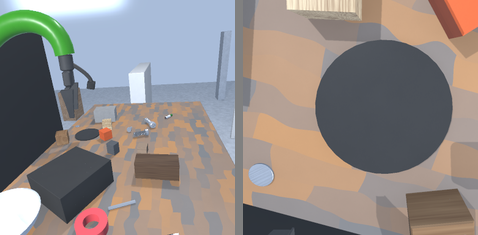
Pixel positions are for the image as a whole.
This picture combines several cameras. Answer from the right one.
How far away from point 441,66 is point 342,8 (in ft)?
0.27

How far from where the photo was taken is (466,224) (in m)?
0.16

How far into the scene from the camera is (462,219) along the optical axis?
0.16 metres

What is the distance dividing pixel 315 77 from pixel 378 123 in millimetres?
57

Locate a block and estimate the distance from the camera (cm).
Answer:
[438, 213], 17.1 cm

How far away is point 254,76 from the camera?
0.19 metres

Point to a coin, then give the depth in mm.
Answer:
(261, 174), 208 mm

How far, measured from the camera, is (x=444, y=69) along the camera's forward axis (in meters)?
0.17

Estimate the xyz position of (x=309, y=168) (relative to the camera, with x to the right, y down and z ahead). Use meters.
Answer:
(-0.040, 0.041, 0.205)

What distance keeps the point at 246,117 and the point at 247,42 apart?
0.181 ft

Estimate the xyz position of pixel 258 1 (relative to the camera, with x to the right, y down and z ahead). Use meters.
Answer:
(-0.068, -0.079, 0.177)

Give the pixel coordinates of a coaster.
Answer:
(383,107)

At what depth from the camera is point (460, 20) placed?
13.5cm

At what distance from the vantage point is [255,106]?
0.644ft

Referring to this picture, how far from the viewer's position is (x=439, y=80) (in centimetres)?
17.4

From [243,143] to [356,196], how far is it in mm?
99

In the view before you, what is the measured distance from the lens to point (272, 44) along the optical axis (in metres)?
0.18
